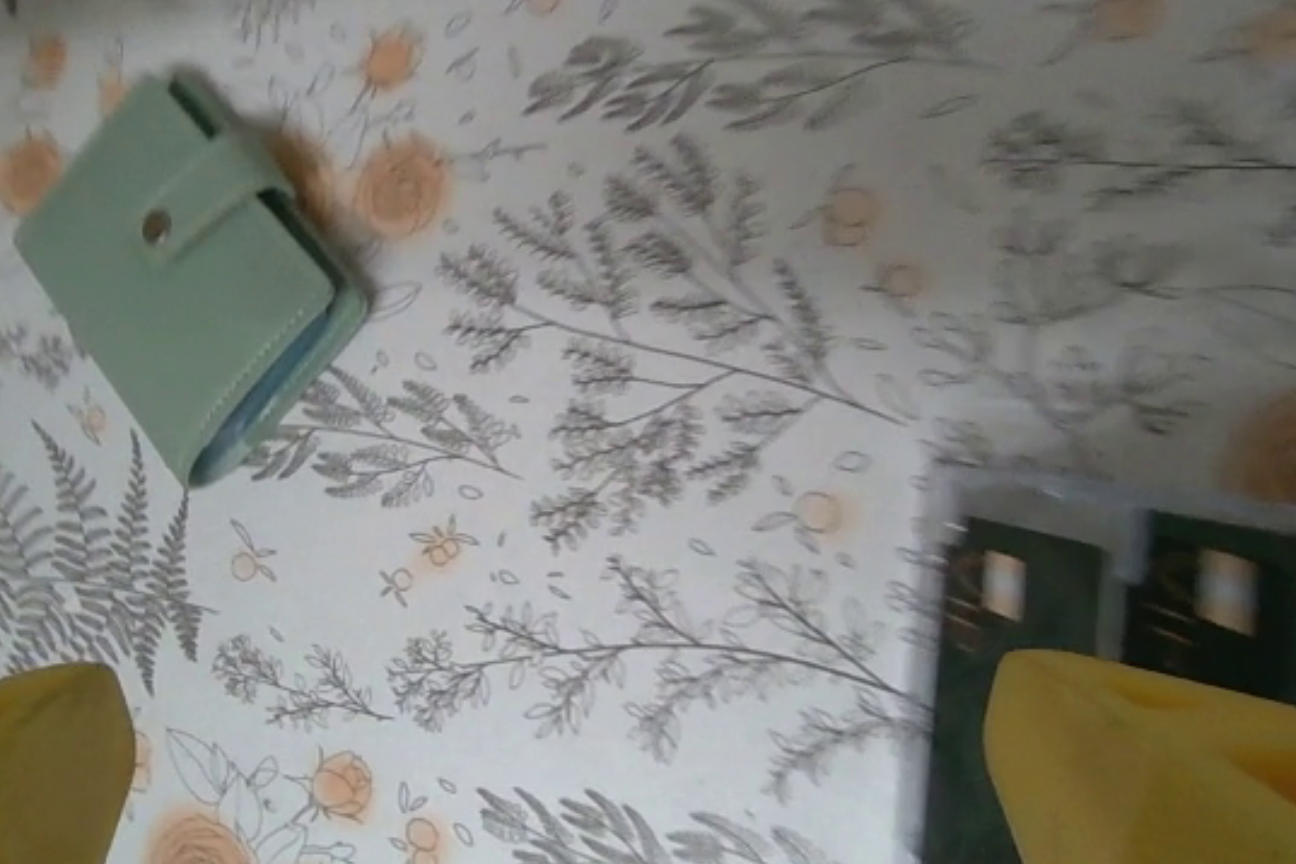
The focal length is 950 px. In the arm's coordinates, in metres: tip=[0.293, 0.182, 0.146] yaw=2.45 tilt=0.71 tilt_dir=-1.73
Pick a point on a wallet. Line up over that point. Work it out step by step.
Wallet: pixel (172, 252)
Spot straight below the gripper: (783, 580)
Gap right in the picture ~ -0.157 m
Gap up in the picture ~ 0.087 m
Picture right, in the arm's axes = (cos(yaw), sin(yaw)) = (cos(2.45), sin(2.45)) = (-0.770, 0.638)
Picture up, in the arm's axes = (-sin(yaw), cos(yaw)) = (-0.638, -0.770)
Move = gap right * picture right + gap up * picture up = -0.157 * (-0.770, 0.638) + 0.087 * (-0.638, -0.770) = (0.065, -0.167) m
New position = tip + move = (0.293, 0.182) + (0.065, -0.167) = (0.358, 0.015) m
Distance to move = sqrt(0.065**2 + (-0.167)**2) = 0.179 m
Already lined up (within 0.02 m)? 0.179 >= 0.02, so no
